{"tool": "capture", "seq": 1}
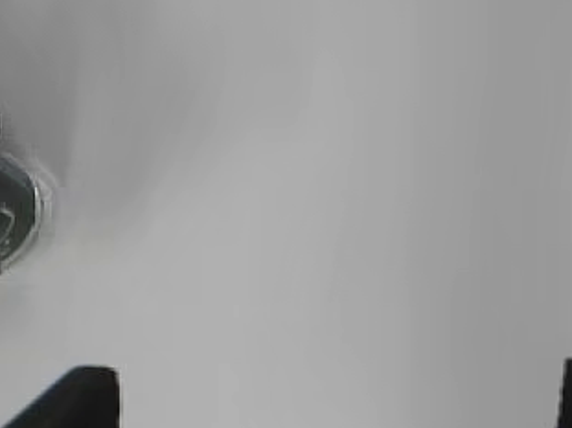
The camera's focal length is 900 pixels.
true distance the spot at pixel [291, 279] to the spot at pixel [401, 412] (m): 0.078
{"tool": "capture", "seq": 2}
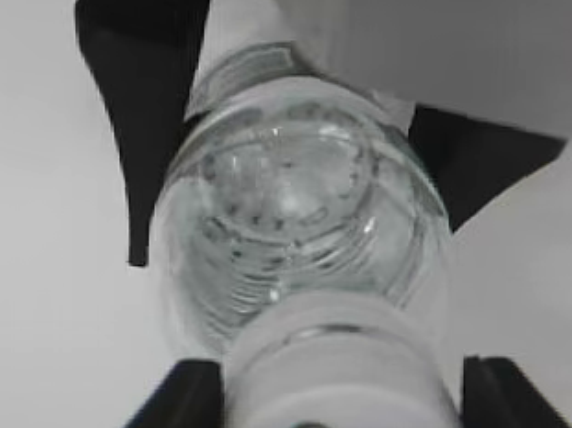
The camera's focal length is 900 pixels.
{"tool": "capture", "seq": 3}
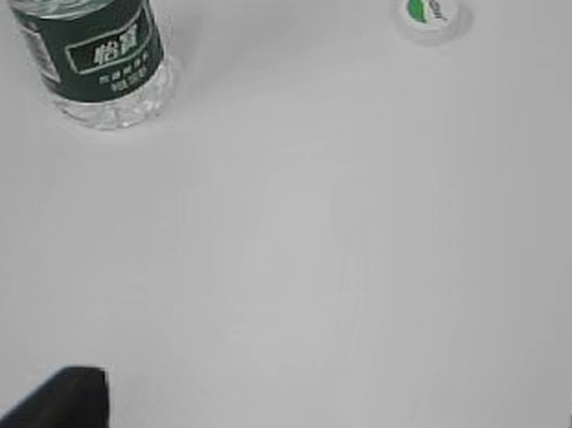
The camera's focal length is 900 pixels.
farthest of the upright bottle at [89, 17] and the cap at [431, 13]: cap
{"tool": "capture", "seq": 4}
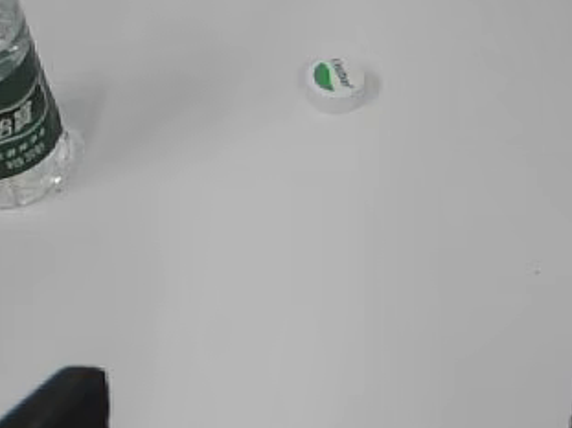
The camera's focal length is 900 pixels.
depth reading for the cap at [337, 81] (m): 0.461
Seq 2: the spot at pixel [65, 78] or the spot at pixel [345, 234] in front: spot at pixel [345, 234]
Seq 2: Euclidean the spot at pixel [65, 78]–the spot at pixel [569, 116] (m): 0.181
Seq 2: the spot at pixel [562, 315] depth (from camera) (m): 0.286
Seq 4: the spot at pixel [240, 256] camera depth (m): 0.412
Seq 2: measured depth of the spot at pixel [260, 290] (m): 0.156
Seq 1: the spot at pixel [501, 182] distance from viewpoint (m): 0.415
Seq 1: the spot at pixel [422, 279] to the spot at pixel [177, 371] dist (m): 0.118
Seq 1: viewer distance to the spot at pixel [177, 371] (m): 0.407
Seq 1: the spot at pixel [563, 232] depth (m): 0.408
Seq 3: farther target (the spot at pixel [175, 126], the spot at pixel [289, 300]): spot at pixel [175, 126]
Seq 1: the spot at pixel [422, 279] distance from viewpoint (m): 0.408
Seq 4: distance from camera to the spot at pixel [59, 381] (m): 0.113
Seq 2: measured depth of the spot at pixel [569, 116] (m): 0.107
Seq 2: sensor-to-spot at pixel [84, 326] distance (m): 0.282
